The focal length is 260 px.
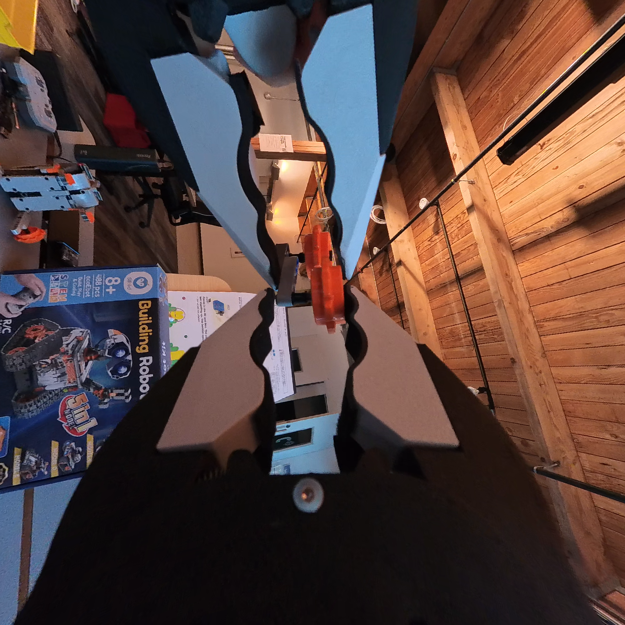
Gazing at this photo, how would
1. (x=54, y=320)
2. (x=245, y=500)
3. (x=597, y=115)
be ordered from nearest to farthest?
1. (x=245, y=500)
2. (x=54, y=320)
3. (x=597, y=115)

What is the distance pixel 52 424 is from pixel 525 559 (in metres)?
0.538

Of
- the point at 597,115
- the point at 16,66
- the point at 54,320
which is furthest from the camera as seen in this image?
the point at 597,115

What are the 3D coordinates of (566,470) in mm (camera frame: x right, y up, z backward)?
(1910, -1192, -1974)

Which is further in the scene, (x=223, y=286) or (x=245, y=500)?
(x=223, y=286)

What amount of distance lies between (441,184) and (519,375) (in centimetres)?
222.8

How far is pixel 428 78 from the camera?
9.121ft

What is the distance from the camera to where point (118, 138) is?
251.0 cm

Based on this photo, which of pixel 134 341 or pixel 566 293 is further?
pixel 566 293

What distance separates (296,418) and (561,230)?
4.029 metres

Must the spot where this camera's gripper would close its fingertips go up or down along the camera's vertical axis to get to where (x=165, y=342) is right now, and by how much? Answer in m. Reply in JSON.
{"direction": "down", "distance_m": 0.066}

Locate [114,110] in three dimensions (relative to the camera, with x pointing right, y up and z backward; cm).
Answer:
(-182.5, 186.7, -242.0)

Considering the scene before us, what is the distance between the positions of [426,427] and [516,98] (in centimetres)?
326.8

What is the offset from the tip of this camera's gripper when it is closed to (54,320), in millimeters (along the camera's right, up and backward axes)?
(-401, -26, -255)

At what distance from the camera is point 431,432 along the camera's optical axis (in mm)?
65

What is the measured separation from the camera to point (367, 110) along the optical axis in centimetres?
9.2

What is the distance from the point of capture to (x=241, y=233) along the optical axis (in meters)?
0.119

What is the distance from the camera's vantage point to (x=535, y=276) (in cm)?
218.6

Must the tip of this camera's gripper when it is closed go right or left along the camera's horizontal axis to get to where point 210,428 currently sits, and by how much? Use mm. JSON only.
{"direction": "left", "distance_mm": 24}

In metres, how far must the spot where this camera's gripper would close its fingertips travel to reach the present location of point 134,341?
0.399

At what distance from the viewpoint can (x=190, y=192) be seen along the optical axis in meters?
2.391

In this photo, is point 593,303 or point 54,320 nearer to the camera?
point 54,320

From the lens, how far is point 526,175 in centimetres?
218.2

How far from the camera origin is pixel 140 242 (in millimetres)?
3014

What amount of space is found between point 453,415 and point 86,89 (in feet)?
10.970

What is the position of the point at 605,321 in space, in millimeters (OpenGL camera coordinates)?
(2007, -61, -1794)

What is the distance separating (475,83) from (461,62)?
13.94 inches
